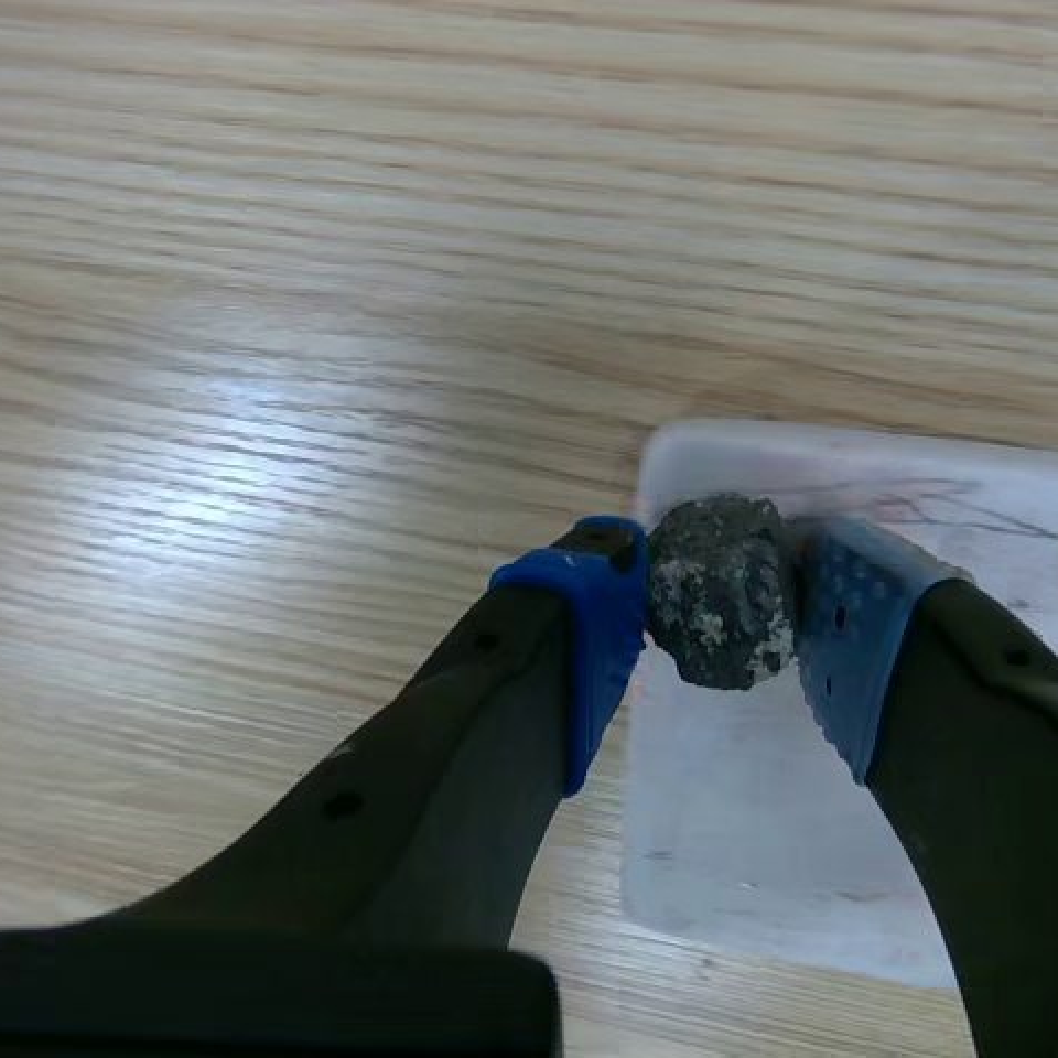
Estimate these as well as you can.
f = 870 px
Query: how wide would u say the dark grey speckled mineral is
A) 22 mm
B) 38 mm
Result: A
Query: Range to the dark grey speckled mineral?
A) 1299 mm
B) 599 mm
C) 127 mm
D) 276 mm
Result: C
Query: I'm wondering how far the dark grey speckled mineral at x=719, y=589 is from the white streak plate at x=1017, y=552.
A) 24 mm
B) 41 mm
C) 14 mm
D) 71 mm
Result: B
